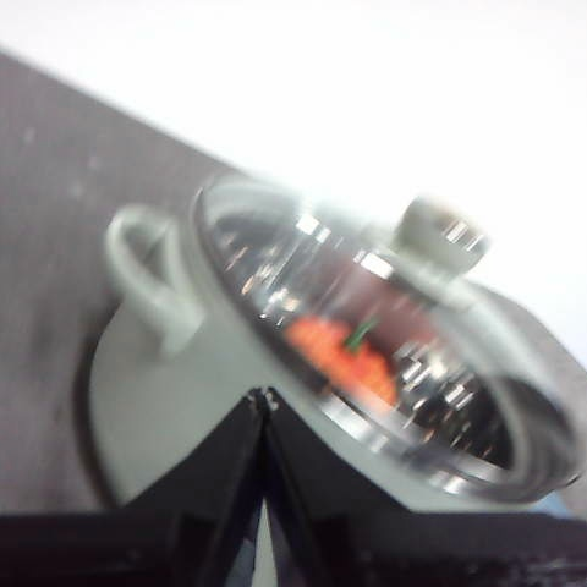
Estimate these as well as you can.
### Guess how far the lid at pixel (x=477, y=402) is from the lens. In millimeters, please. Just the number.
356

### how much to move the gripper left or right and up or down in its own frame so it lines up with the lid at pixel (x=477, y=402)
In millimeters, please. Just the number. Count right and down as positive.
136, 119

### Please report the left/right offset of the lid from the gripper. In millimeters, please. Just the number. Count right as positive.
136

